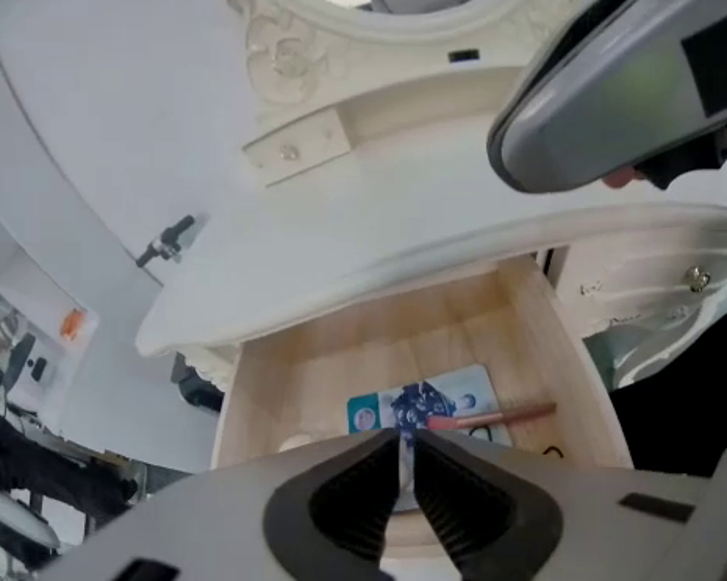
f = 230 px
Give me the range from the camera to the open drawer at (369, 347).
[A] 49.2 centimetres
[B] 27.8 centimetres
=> B
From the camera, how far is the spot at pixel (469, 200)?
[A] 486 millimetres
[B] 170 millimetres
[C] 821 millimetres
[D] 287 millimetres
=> B
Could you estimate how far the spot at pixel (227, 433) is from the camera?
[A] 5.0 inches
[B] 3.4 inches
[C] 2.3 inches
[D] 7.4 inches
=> D
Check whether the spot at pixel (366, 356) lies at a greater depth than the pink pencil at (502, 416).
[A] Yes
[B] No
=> A
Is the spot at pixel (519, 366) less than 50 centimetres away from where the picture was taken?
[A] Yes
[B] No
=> A
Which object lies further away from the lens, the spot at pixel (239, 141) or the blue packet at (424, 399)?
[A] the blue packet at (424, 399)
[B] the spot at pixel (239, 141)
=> B
